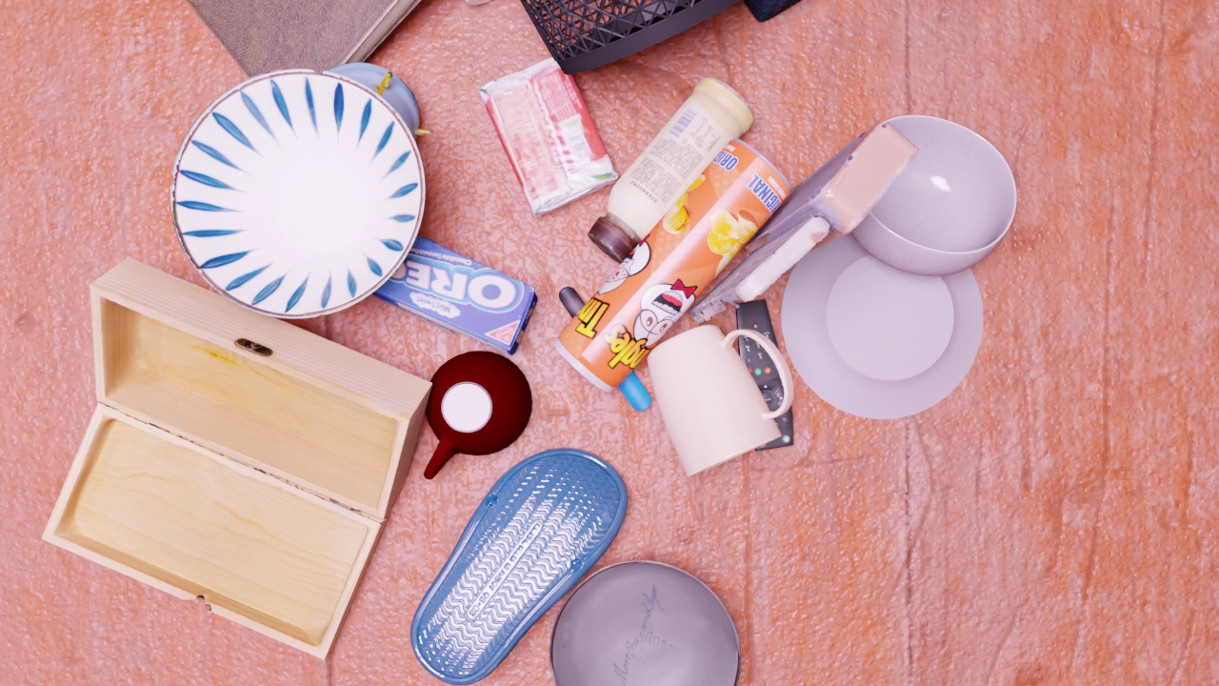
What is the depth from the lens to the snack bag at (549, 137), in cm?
72.2
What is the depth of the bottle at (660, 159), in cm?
71.3
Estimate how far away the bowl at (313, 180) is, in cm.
64.2
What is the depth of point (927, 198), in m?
0.67
